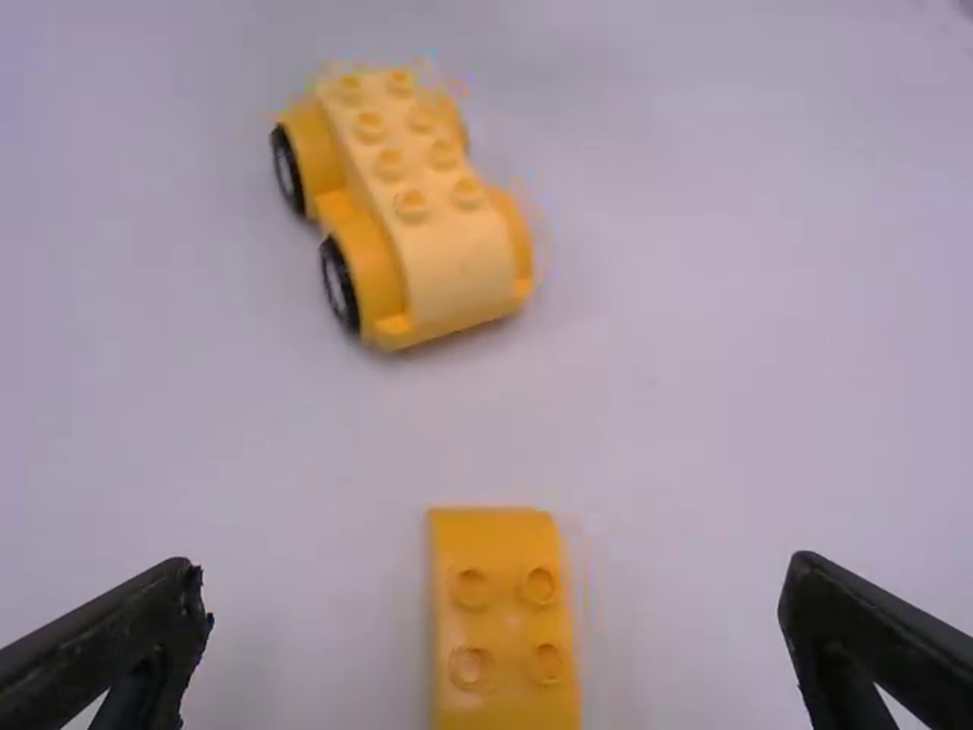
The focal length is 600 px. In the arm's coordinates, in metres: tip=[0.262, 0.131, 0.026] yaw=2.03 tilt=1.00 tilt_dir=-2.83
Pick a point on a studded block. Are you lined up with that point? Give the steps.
Studded block: pixel (505, 622)
Going straight down, the gripper lands at: (450, 625)
Gap right in the image: about 0.012 m
Gap up in the image: about 0.001 m
Image right, in the arm's axes = (cos(yaw), sin(yaw)) = (cos(2.03), sin(2.03)) = (-0.443, 0.896)
Image up, in the arm's axes = (-sin(yaw), cos(yaw)) = (-0.896, -0.443)
Move = gap right * image right + gap up * image up = 0.012 * (-0.443, 0.896) + 0.001 * (-0.896, -0.443) = (-0.006, 0.010) m
Target = tip + move = (0.262, 0.131) + (-0.006, 0.010) = (0.256, 0.141) m
Length of the move = sqrt((-0.006)^2 + 0.010^2) = 0.012 m
Lined up (within 0.02 m)? 0.012 < 0.02, so yes
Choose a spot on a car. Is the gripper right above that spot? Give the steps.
Car: pixel (403, 206)
Going straight down, the gripper lands at: (450, 625)
Gap right in the image: about -0.020 m
Gap up in the image: about 0.100 m
Image right, in the arm's axes = (cos(yaw), sin(yaw)) = (cos(2.03), sin(2.03)) = (-0.443, 0.896)
Image up, in the arm's axes = (-sin(yaw), cos(yaw)) = (-0.896, -0.443)
Move = gap right * image right + gap up * image up = -0.020 * (-0.443, 0.896) + 0.100 * (-0.896, -0.443) = (-0.081, -0.062) m
Target = tip + move = (0.262, 0.131) + (-0.081, -0.062) = (0.181, 0.069) m
Length of the move = sqrt((-0.081)^2 + (-0.062)^2) = 0.102 m
Lined up (within 0.02 m)? 0.102 >= 0.02, so no
